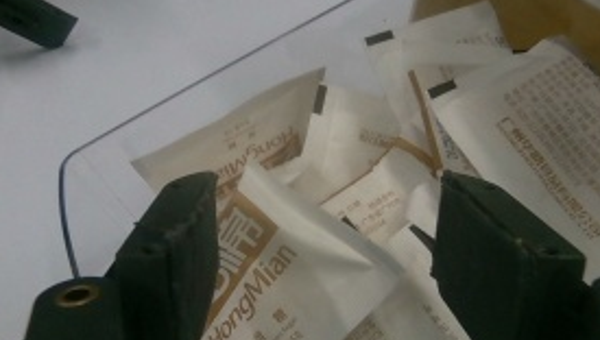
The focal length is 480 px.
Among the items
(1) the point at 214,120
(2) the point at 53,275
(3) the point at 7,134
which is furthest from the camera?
(3) the point at 7,134

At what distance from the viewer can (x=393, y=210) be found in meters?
0.131

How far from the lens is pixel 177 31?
0.910 ft

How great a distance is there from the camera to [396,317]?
10.3cm

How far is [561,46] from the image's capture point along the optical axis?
132 mm

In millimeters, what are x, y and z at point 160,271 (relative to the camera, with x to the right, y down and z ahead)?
(-20, 15, 68)

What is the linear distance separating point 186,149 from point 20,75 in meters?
0.158

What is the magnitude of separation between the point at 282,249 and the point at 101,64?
19.2 cm

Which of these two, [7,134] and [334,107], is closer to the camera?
[334,107]

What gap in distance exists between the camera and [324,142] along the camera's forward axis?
0.155 m

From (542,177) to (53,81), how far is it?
0.767ft

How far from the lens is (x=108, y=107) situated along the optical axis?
234mm

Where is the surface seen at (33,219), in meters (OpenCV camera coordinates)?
(-0.109, 0.020, 0.189)

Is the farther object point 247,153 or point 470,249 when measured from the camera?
point 247,153

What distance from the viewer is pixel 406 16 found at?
6.71 inches

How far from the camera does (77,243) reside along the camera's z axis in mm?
182

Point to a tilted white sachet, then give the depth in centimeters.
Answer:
[304, 273], 11.3 centimeters

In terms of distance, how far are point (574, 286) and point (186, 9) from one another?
277 millimetres
